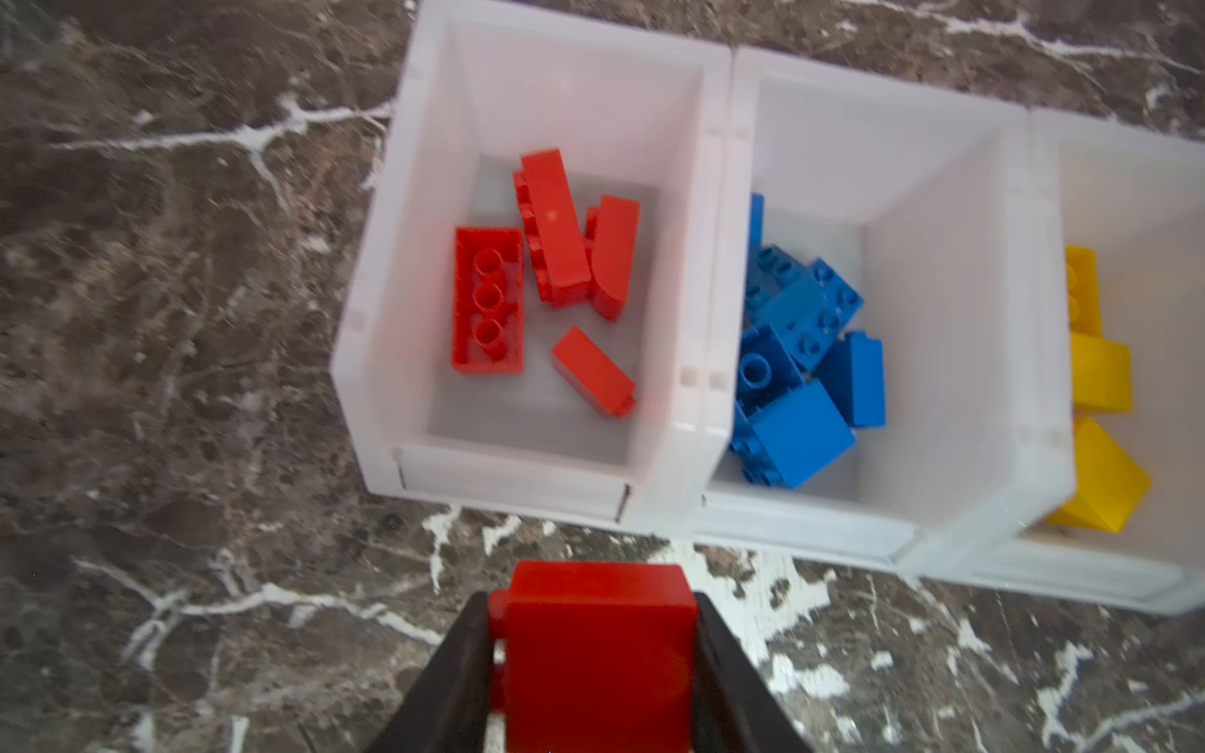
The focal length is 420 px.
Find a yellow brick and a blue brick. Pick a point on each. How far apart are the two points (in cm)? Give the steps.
Yellow brick: pixel (1089, 351), depth ≈ 20.4 cm
Blue brick: pixel (851, 367), depth ≈ 19.5 cm
Difference across the image ≈ 12.1 cm
Depth difference = 20.4 − 19.5 = 0.9 cm
Straight-line distance = √(difference across the image² + depth difference²) = √(12.1² + 0.9²) = 12.1 cm
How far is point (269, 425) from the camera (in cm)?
20.7
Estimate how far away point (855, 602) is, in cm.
21.2
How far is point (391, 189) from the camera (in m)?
0.15
